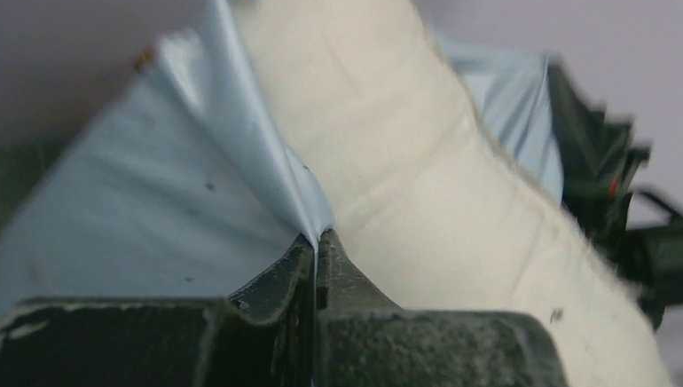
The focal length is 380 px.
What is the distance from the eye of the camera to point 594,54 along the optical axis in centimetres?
64.7

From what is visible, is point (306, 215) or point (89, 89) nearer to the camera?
point (306, 215)

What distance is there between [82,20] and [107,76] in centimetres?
12.9

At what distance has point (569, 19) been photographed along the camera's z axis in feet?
2.089

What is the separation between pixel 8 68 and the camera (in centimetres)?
51.8

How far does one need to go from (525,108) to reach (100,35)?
60.4 centimetres

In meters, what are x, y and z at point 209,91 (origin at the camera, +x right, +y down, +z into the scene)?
(-0.057, -0.044, 0.163)

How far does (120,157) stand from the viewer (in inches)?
6.97

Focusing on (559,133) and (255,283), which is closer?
(255,283)

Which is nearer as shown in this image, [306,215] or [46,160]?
[306,215]

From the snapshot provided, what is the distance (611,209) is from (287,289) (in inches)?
11.59

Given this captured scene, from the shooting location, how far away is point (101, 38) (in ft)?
1.866

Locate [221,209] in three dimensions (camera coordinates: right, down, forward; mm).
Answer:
(-53, 7, 167)

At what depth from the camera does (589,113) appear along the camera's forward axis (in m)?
0.278

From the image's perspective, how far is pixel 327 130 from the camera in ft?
0.603

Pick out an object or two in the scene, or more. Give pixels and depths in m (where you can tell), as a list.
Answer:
- pillow (422, 169)
- blue cloth (165, 196): 0.174 m

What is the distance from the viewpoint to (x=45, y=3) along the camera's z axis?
0.475 metres

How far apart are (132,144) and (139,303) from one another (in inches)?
6.52
